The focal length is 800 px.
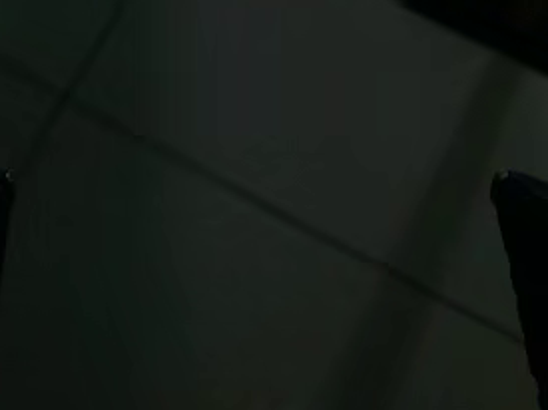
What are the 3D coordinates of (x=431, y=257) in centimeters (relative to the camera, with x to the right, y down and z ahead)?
(14.1, 4.6, 74.8)

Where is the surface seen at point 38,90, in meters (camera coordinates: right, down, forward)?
(-0.229, -0.110, 0.749)

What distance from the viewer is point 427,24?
0.79m

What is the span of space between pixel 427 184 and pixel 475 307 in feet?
0.39

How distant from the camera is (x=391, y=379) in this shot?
72.4 centimetres

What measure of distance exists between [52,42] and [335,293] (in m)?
0.36

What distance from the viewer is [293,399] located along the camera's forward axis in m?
0.71

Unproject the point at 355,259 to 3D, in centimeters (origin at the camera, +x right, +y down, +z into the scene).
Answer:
(7.2, 4.8, 74.0)

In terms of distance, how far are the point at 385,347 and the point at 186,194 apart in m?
0.22

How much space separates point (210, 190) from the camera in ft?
2.43

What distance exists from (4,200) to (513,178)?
71mm

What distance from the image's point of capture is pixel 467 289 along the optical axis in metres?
0.75

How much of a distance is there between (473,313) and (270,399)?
0.646ft

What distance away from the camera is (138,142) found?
2.442 feet

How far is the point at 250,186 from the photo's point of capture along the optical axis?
74.4cm

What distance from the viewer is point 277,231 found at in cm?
73.8

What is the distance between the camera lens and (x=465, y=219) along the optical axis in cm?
75.8
